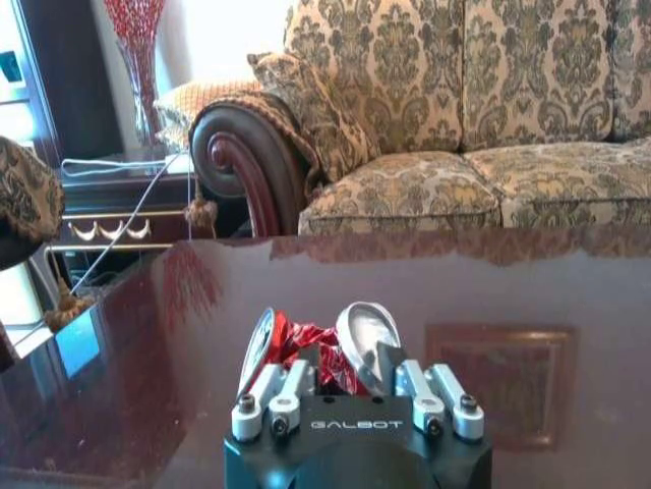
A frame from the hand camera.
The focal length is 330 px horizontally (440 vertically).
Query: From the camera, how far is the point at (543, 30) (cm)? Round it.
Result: approx. 120 centimetres
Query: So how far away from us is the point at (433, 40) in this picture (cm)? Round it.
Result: approx. 127 centimetres
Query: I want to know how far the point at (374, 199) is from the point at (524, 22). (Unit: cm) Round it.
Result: approx. 88 centimetres
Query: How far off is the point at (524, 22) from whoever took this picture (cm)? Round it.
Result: approx. 121 centimetres
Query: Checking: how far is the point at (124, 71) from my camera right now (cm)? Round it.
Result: approx. 186 centimetres
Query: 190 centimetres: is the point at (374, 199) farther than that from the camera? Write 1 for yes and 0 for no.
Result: 0
